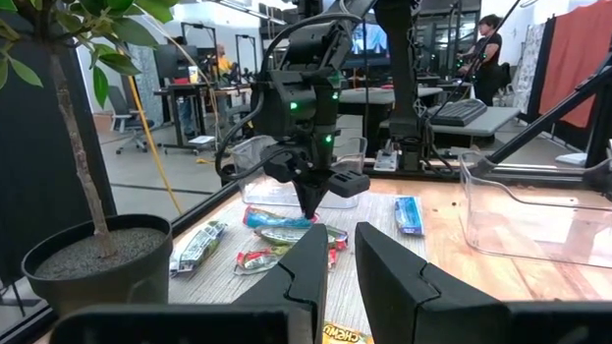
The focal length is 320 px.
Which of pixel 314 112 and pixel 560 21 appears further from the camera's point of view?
pixel 560 21

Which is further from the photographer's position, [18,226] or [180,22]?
[180,22]

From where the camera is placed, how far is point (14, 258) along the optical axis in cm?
147.8

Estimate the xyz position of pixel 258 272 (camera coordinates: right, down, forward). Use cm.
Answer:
(-6.0, 12.9, 40.6)

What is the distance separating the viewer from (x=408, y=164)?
741 millimetres

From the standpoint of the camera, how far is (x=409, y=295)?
6.2 cm

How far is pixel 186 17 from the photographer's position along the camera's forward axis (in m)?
4.41

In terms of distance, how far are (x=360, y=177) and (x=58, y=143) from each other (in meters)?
1.73

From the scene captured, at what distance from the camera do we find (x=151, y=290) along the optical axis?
29.9 cm

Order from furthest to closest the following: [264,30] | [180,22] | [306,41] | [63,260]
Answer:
[264,30] → [180,22] → [306,41] → [63,260]

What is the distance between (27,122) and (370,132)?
153.8cm

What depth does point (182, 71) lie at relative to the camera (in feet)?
12.79

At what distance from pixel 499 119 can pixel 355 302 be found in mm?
1019

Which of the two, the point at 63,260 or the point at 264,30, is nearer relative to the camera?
the point at 63,260

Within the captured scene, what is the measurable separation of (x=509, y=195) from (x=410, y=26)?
1.140 ft

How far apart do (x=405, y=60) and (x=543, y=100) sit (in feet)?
13.62

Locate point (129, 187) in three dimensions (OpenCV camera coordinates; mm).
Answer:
(-1726, 149, 3105)

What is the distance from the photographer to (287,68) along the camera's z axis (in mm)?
416

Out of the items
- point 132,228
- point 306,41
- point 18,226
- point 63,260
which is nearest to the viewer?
point 63,260

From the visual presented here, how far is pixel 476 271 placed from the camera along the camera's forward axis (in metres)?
0.39

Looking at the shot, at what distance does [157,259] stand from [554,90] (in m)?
4.53

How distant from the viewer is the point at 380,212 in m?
0.56

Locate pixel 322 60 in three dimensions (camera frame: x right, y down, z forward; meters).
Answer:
(0.021, -0.137, 0.392)
